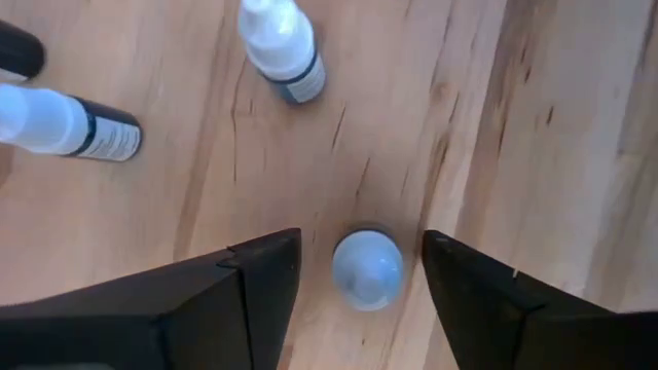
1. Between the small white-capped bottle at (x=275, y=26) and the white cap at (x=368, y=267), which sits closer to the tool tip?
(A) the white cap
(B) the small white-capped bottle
(A)
